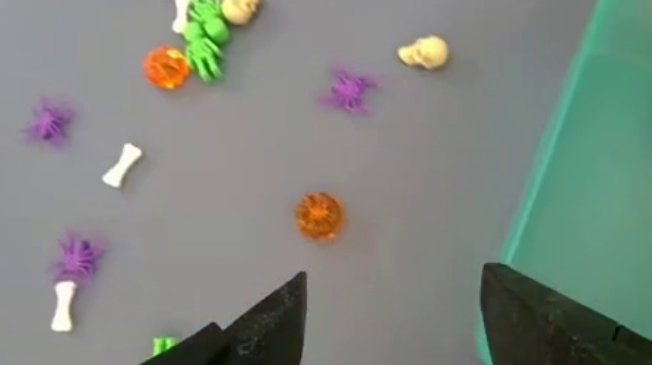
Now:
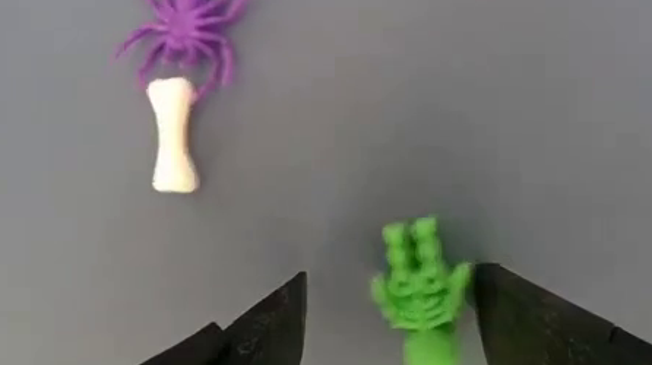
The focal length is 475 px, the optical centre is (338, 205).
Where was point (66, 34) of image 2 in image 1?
[29, 264]
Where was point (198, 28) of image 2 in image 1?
[79, 261]
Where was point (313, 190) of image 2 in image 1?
[122, 328]
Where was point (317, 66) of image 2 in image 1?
[128, 274]
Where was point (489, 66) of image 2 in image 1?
[195, 272]
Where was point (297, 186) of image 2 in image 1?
[115, 326]
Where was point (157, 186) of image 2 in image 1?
[53, 327]
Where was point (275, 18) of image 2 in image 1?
[113, 255]
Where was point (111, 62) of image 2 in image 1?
[45, 275]
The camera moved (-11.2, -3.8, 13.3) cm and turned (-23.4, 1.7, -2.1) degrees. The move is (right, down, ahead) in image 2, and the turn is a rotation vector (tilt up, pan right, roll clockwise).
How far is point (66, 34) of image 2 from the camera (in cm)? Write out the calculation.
Same point in image 1: (29, 264)
Lens distortion: small
With the camera's turn undone = (29, 264) rotated by (23.4, -1.7, 2.1) degrees = (-3, 52)
Shift in x = -3 - 66 = -69 px
Pixels from centre = -3 - 338 = -341 px
Depth = (focal length * move right - pixels from centre * move ahead) / shift = (475 * (-11.2) - (-341) * 13.3) / (-69) = (-5320 - (-4535.3)) / (-69) = -784.7 / (-69) = 11.4 cm
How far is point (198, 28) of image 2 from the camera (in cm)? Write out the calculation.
Same point in image 1: (79, 261)
Lens distortion: small
With the camera's turn undone = (79, 261) rotated by (23.4, -1.7, 2.1) degrees = (51, 51)
Shift in x = 51 - 198 = -147 px
Pixels from centre = 51 - 338 = -287 px
Depth = (focal length * move right - pixels from centre * move ahead) / shift = (475 * (-11.2) - (-287) * 13.3) / (-147) = (-5320 - (-3817.1)) / (-147) = -1502.9 / (-147) = 10.2 cm
